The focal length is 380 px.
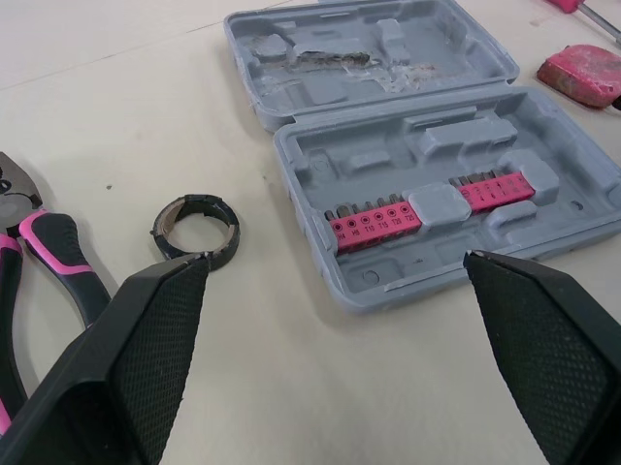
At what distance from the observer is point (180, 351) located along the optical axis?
8.2cm

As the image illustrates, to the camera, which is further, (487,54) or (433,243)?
(487,54)

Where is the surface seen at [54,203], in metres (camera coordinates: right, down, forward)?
(-0.145, -0.017, 0.214)

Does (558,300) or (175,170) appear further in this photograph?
(175,170)

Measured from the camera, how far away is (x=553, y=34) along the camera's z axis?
358 mm

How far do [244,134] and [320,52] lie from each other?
9.9cm

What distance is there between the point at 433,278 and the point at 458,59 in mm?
218

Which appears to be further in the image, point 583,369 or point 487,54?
point 487,54

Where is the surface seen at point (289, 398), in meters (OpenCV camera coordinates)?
(-0.009, 0.072, 0.166)

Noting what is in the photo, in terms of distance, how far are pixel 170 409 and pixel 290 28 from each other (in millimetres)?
308

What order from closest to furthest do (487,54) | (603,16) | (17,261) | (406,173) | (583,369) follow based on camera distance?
(583,369)
(17,261)
(406,173)
(487,54)
(603,16)

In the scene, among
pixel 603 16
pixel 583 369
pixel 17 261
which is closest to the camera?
pixel 583 369

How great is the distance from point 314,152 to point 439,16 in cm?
21.0

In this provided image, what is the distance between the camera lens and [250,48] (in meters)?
0.297

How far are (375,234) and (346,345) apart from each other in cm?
5.7

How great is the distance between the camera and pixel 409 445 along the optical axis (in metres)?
0.159

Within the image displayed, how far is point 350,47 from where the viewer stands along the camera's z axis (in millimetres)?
301

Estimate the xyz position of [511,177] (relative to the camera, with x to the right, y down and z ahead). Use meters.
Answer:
(0.122, -0.034, 0.228)

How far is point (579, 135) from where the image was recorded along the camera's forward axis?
0.251 m

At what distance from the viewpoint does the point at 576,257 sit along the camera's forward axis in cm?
21.5

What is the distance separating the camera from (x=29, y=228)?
17.5 centimetres

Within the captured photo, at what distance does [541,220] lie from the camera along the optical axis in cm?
22.1

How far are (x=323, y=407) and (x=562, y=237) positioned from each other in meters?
0.159
